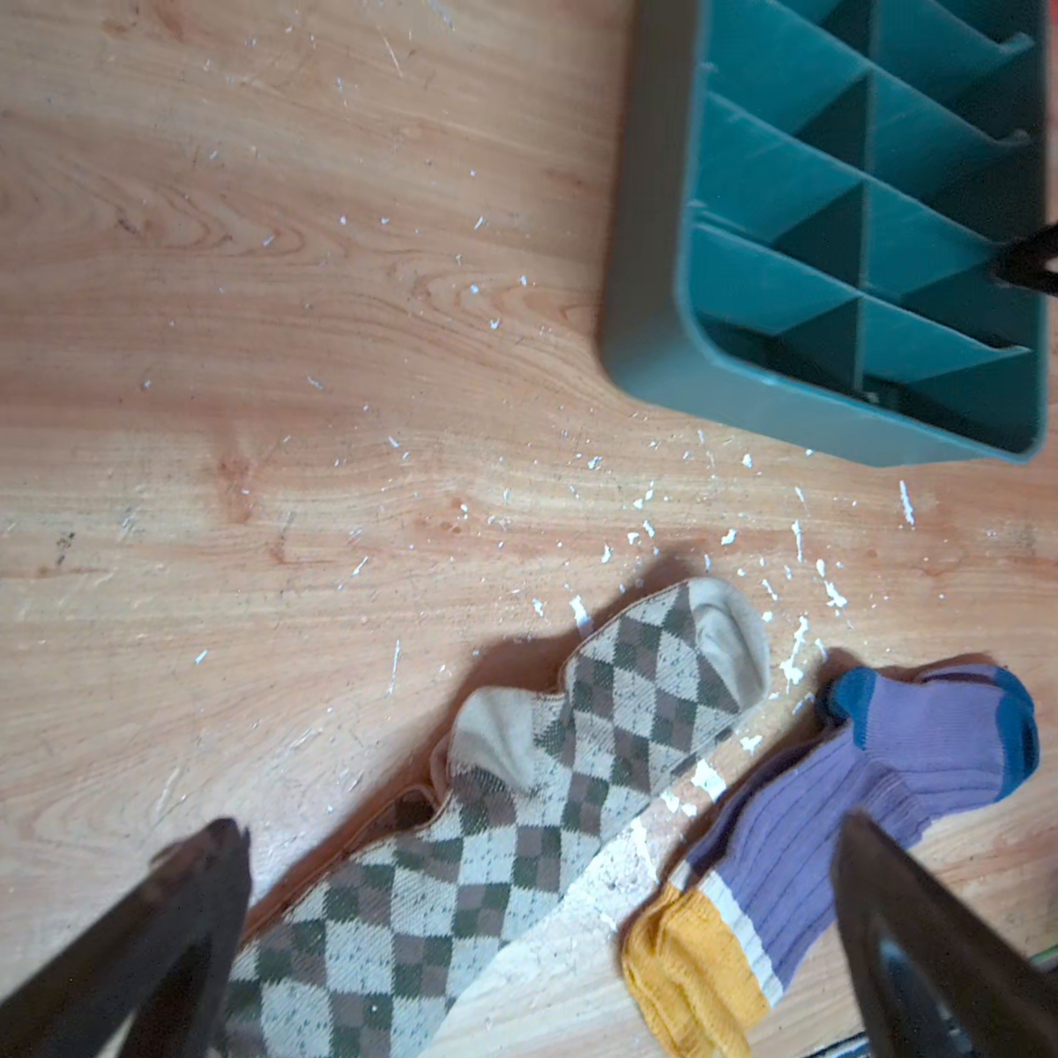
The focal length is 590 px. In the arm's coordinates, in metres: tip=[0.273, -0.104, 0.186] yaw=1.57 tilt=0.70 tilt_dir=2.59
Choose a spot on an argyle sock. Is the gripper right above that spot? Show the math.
Argyle sock: pixel (551, 769)
Spot straight below the gripper: (359, 686)
Error right in the image ≈ 0.077 m
Error up in the image ≈ -0.034 m
Image right, in the arm's axes = (cos(yaw), sin(yaw)) = (cos(1.57), sin(1.57)) = (0.001, 1.000)
Image up, in the arm's axes = (-sin(yaw), cos(yaw)) = (-1.000, 0.001)
Move = error right × image right + error up × image up = 0.077 × (0.001, 1.000) + (-0.034) × (-1.000, 0.001) = (0.034, 0.077) m
New position = tip + move = (0.273, -0.104) + (0.034, 0.077) = (0.307, -0.027) m
Length of the move = √(0.034² + 0.077²) = 0.084 m
Lined up (within 0.02 m)? 0.084 ≥ 0.02, so no
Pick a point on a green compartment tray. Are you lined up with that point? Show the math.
Green compartment tray: pixel (833, 160)
Spot straight below the gripper: (359, 686)
Error right in the image ≈ 0.207 m
Error up in the image ≈ 0.234 m
Image right, in the arm's axes = (cos(yaw), sin(yaw)) = (cos(1.57), sin(1.57)) = (0.001, 1.000)
Image up, in the arm's axes = (-sin(yaw), cos(yaw)) = (-1.000, 0.001)
Move = error right × image right + error up × image up = 0.207 × (0.001, 1.000) + 0.234 × (-1.000, 0.001) = (-0.234, 0.207) m
New position = tip + move = (0.273, -0.104) + (-0.234, 0.207) = (0.039, 0.103) m
Length of the move = √((-0.234)² + 0.207²) = 0.312 m
Lined up (within 0.02 m)? 0.312 ≥ 0.02, so no
